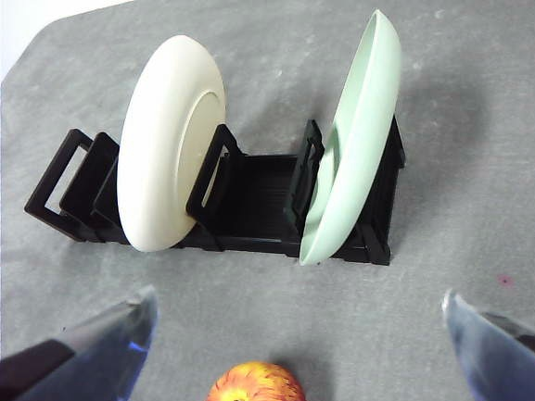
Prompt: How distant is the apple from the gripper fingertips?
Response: From the fingertips, the distance to the apple comes to 18.5 cm.

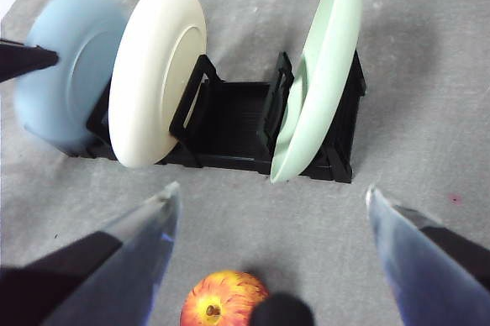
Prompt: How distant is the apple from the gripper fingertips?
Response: From the fingertips, the distance to the apple comes to 19.6 cm.

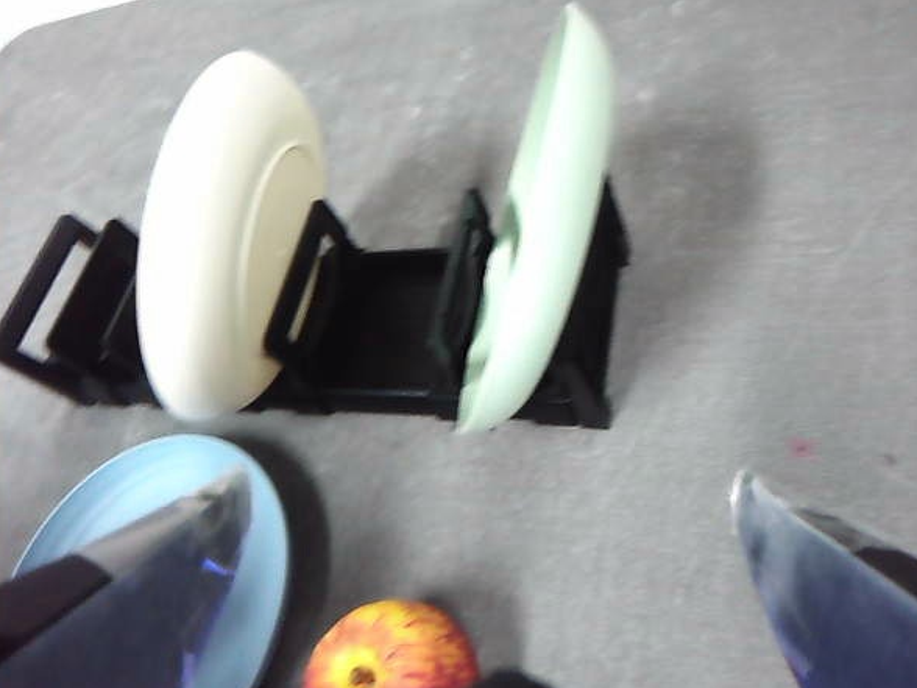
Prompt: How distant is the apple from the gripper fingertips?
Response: From the fingertips, the distance to the apple comes to 18.5 cm.

